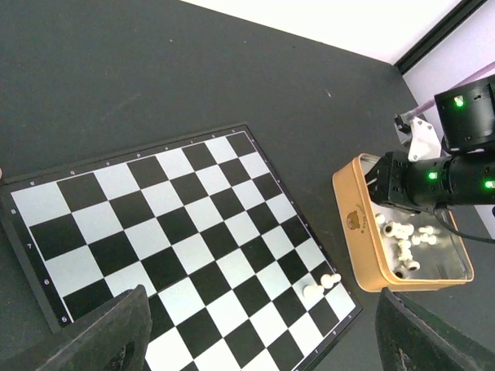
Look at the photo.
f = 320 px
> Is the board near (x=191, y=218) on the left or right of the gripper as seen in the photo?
left
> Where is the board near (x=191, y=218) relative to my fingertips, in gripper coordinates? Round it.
8cm to the left / 9cm down / 21cm forward
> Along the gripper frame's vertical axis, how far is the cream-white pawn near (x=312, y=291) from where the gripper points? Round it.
17cm down
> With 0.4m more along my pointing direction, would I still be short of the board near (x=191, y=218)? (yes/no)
no
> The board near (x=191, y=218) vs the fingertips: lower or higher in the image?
higher
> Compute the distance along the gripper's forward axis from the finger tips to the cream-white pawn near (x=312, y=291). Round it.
20cm
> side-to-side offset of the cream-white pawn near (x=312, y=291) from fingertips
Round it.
5cm to the right
